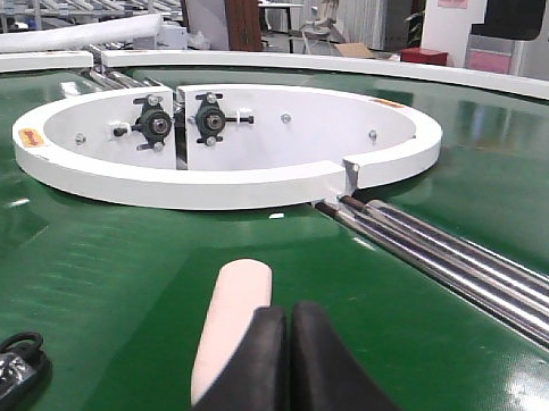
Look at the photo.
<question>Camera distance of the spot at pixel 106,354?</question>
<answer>39.4cm</answer>
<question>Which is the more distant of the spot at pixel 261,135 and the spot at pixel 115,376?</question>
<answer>The spot at pixel 261,135</answer>
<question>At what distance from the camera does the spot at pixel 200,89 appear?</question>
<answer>112.0cm</answer>
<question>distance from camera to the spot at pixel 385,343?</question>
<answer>41.4cm</answer>
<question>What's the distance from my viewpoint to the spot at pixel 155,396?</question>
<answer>35.7cm</answer>
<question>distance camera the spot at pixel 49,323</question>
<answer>42.8cm</answer>
